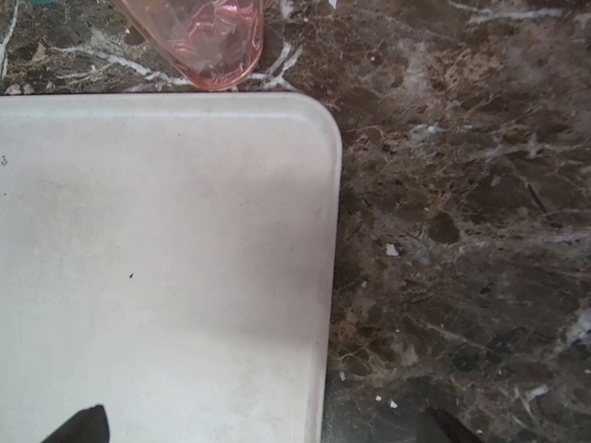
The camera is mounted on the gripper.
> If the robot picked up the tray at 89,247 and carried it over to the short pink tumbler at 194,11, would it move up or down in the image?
up
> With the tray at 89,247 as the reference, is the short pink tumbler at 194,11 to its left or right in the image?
right
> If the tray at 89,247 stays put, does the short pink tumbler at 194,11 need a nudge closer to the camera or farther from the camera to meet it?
farther
